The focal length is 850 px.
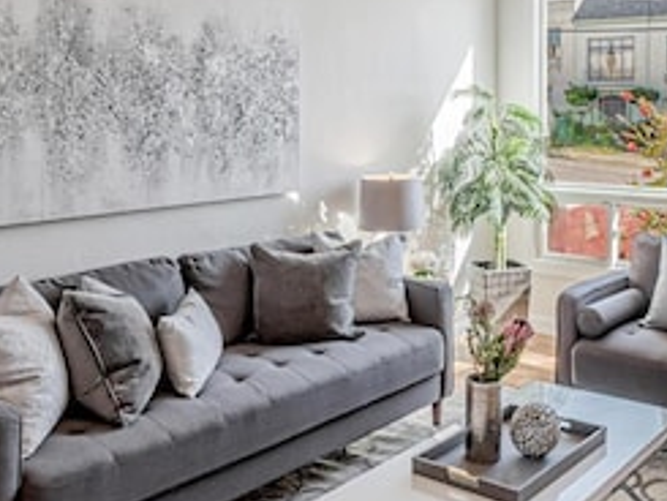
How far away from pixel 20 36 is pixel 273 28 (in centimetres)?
116

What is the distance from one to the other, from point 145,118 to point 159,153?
0.52 ft

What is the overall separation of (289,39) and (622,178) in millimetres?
2269

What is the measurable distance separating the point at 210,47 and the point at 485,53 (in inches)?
86.6

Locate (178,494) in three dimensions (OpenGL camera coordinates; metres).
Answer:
(-0.44, -0.73, -2.88)

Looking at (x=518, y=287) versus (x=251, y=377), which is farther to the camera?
(x=518, y=287)

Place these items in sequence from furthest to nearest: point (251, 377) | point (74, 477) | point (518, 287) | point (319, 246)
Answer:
point (518, 287)
point (319, 246)
point (251, 377)
point (74, 477)

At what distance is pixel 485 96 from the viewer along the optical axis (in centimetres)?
514

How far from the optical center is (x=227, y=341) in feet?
11.9

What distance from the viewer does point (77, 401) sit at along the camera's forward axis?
294 centimetres

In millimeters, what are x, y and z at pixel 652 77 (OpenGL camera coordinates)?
(1929, 1040, -4820)

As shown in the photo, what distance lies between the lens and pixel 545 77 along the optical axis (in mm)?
5292

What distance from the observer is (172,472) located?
9.22 ft

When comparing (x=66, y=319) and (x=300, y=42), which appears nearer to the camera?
(x=66, y=319)

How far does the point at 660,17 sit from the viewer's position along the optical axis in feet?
15.5

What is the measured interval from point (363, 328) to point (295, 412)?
728 millimetres

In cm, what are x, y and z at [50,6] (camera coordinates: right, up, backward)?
(-102, 91, -328)

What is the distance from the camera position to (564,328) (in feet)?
11.6

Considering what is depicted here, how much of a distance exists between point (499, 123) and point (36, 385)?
317cm

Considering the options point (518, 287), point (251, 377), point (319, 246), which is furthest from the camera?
point (518, 287)

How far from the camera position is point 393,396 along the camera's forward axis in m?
3.61

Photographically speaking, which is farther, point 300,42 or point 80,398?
point 300,42

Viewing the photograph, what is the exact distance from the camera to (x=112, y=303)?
118 inches
